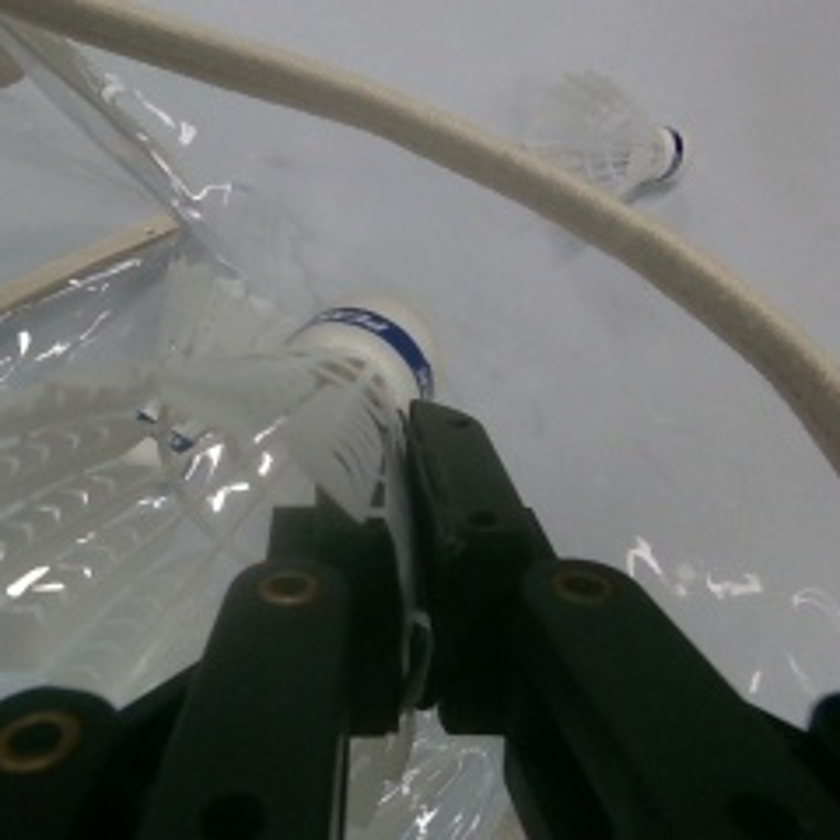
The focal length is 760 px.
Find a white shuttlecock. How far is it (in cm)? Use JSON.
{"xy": [589, 131], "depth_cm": 38.3}
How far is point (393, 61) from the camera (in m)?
0.371
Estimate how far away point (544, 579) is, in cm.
7.2
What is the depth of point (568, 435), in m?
0.335
